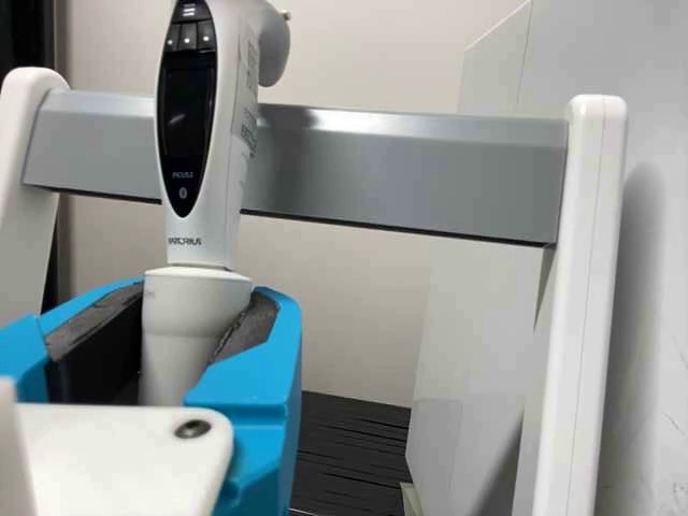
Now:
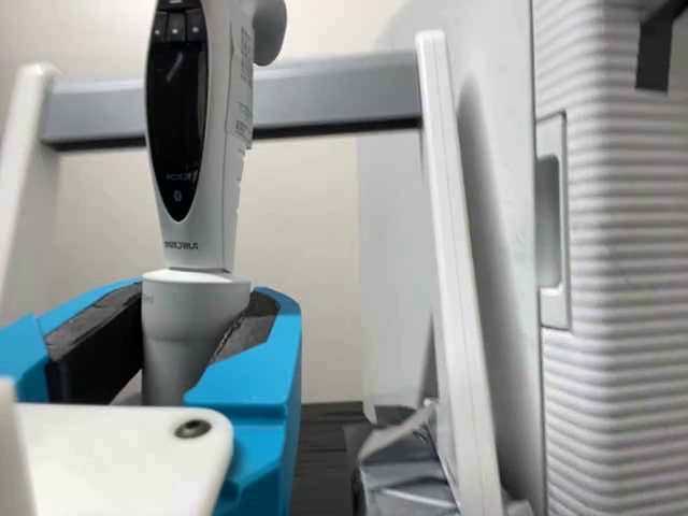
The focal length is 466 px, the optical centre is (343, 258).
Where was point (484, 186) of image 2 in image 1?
[636, 352]
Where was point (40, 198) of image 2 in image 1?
[25, 257]
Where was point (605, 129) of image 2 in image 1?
out of view
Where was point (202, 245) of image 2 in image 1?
moved
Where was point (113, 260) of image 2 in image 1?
hidden
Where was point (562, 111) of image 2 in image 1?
out of view
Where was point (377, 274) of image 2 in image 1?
[449, 317]
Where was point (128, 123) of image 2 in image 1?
[133, 176]
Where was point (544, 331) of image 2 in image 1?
out of view
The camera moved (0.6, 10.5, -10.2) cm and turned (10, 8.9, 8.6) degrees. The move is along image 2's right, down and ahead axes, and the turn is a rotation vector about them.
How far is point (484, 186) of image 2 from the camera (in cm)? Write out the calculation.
Match in image 1: (636, 352)
Lens distortion: small
With the camera's turn undone = (636, 352) rotated by (-10, -8.9, -8.6) degrees = (569, 390)
Parallax in y = 390 - 186 = 204 px
Pixels from centre = 390 - 258 = 132 px
Depth = (focal length · move down - pixels from centre · move ahead) / parallax = (466 · 10.5 - 132 · (-10.2)) / 204 = (4893 - (-1346.4)) / 204 = 6239.4 / 204 = 30.6 cm
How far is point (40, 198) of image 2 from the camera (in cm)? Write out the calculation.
Match in image 1: (25, 257)
Lens distortion: small
With the camera's turn undone = (25, 257) rotated by (-10, -8.9, -8.6) degrees = (-95, 406)
Parallax in y = 406 - 198 = 208 px
Pixels from centre = 406 - 258 = 148 px
Depth = (focal length · move down - pixels from centre · move ahead) / parallax = (466 · 10.5 - 148 · (-10.2)) / 208 = (4893 - (-1509.6)) / 208 = 6402.6 / 208 = 30.8 cm
